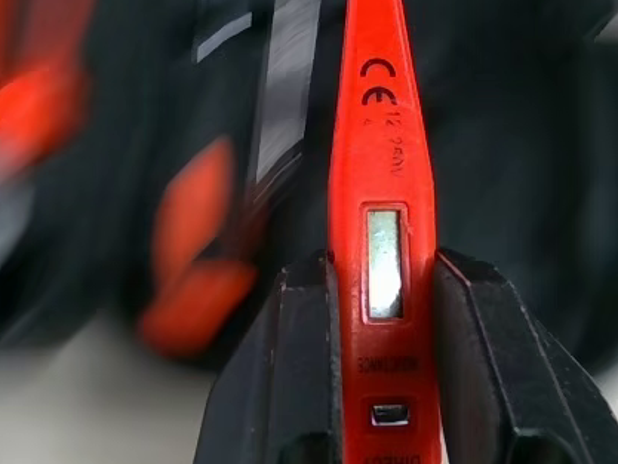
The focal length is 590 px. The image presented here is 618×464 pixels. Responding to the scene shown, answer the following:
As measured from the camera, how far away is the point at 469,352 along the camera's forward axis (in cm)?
6.8

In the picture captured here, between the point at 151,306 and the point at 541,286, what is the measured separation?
0.098m

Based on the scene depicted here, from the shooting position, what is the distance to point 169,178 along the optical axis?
0.159m

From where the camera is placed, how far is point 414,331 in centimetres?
8.9

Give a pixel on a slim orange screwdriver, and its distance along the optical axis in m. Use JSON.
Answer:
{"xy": [371, 162], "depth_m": 0.094}

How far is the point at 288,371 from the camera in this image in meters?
0.065

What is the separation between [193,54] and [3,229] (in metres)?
0.070

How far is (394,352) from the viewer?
0.088m

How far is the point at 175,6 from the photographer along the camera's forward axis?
0.575 ft

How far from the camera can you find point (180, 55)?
0.562 feet

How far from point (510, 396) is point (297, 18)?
141mm

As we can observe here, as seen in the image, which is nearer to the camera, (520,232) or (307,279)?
(307,279)

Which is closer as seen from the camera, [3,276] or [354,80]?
[354,80]

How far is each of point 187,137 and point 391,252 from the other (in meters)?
0.091

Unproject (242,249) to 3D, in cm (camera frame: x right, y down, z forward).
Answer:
(-1.7, 0.5, 15.2)

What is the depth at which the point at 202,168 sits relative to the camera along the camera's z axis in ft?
0.523

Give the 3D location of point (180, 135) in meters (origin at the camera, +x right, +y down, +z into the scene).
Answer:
(-0.035, -0.027, 0.164)
